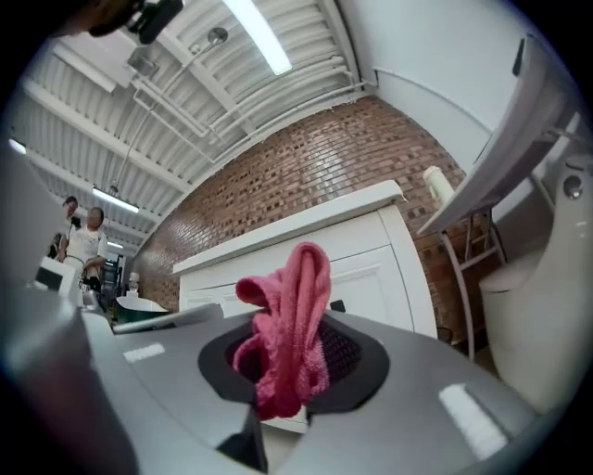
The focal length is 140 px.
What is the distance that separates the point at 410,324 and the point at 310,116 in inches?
81.76

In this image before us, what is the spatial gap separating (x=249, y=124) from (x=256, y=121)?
0.14m

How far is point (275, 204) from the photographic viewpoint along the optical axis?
112.0 cm

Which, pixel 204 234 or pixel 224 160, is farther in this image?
pixel 224 160

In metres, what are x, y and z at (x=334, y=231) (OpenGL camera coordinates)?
(0.093, 0.016, -0.354)

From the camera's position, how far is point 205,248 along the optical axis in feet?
4.39

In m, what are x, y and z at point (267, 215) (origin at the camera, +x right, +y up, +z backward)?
(-0.249, 0.179, -1.114)

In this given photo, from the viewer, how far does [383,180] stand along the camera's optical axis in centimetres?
82.4

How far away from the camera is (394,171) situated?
810 mm

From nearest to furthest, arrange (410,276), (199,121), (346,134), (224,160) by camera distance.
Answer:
(410,276) → (346,134) → (199,121) → (224,160)

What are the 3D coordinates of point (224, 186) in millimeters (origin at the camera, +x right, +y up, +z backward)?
(-911, 632, -1568)

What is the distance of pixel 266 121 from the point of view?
170.7 cm

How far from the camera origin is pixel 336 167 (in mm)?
1007

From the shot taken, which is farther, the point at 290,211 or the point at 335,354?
the point at 290,211

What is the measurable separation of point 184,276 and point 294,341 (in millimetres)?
775

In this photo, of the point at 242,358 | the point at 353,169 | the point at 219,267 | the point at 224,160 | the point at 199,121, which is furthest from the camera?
the point at 224,160

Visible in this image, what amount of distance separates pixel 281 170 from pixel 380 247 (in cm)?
120.2

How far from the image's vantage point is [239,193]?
138.2cm

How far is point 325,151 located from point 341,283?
3.891ft

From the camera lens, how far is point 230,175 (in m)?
1.61

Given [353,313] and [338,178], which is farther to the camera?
[338,178]

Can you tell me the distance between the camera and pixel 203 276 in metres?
0.52

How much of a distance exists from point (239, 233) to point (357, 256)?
109.3cm
